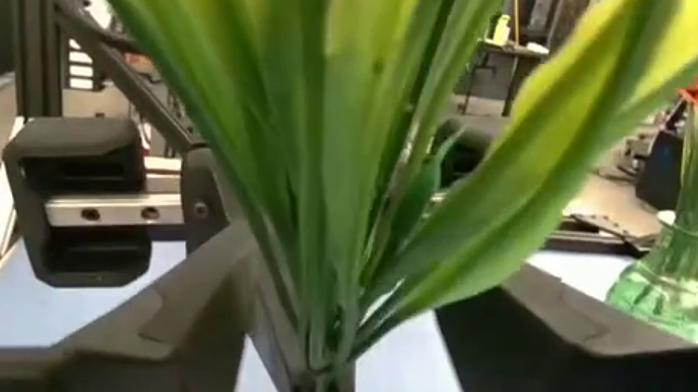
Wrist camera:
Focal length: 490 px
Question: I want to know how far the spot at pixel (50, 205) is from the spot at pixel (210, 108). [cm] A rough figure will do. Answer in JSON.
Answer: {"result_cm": 13}

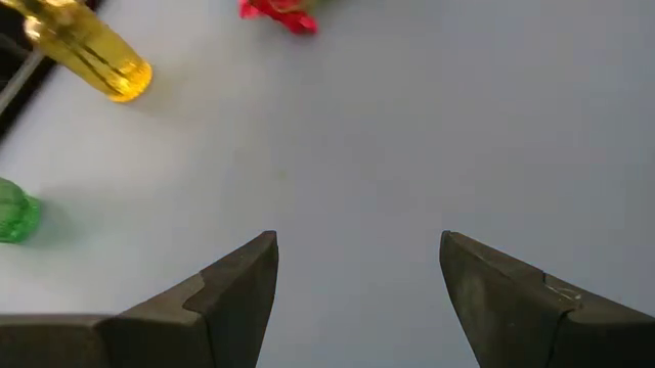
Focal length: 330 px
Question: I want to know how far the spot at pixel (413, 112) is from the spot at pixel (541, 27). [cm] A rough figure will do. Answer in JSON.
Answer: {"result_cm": 13}

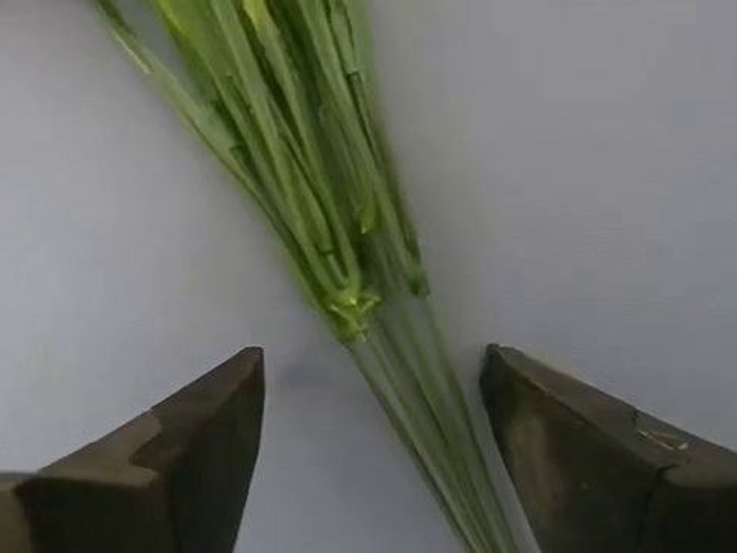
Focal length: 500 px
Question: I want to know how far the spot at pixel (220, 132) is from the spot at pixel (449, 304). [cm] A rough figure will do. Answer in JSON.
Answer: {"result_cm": 6}

